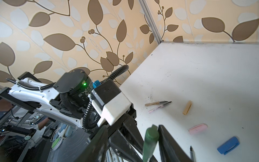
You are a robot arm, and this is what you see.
Prompt: Q: how far are the fingertips from the tan cap located at (x=187, y=107)?
Response: About 351 mm

Prompt: from the fingertips, is the tan pen located at (x=155, y=103) under 160 mm away
Response: No

Prompt: In order to align with the green cap located at (x=152, y=133), should the arm translate left or right?
Response: Right

Prompt: Operator check: the pink cap located at (x=198, y=128) left or right of TCP?
Response: Right

Prompt: distance camera the pink cap located at (x=198, y=128)
Response: About 304 mm

